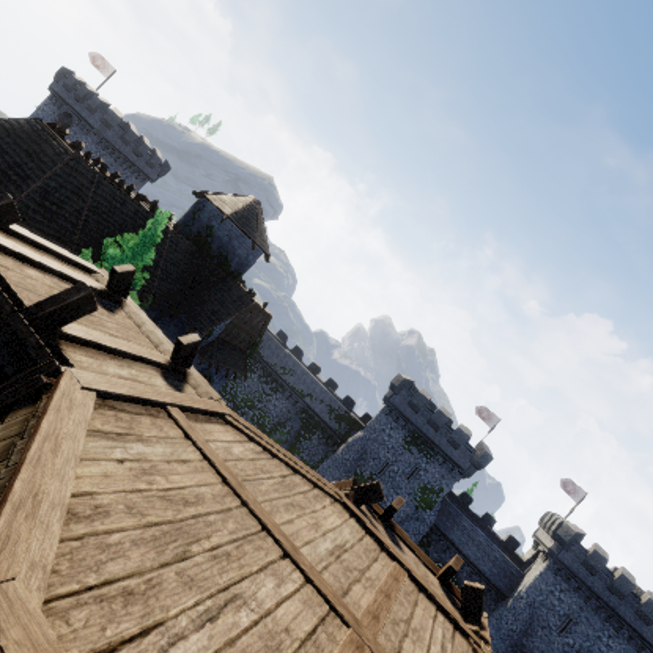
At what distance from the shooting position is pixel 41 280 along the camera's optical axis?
5670mm

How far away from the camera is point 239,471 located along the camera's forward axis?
214 inches

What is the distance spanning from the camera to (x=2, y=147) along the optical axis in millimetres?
20647

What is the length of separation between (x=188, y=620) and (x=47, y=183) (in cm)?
2131

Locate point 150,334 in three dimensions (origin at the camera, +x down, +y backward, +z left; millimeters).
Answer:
(102, -7008, 2405)

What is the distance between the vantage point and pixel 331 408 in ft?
181

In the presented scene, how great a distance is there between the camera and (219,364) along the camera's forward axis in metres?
30.9

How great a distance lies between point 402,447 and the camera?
1960 inches

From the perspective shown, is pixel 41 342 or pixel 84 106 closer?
pixel 41 342

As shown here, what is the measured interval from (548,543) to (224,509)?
50611 mm

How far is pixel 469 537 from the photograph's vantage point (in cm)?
4885

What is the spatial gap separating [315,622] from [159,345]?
4179mm

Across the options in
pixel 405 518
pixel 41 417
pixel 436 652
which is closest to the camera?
pixel 41 417

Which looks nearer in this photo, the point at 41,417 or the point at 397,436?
the point at 41,417

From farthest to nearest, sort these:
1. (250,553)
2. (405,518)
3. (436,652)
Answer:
(405,518)
(436,652)
(250,553)

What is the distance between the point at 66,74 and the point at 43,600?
69.8m

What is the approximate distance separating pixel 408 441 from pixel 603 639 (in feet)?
73.4

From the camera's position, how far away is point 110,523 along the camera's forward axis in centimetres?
309

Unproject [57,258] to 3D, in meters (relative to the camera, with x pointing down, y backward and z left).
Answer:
(-0.91, -6.83, 3.58)

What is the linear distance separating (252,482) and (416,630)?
7.79 ft

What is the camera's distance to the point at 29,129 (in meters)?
21.6

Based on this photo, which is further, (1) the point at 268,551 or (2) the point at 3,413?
(1) the point at 268,551

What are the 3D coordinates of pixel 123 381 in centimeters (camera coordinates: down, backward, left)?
(51, -480, 189)
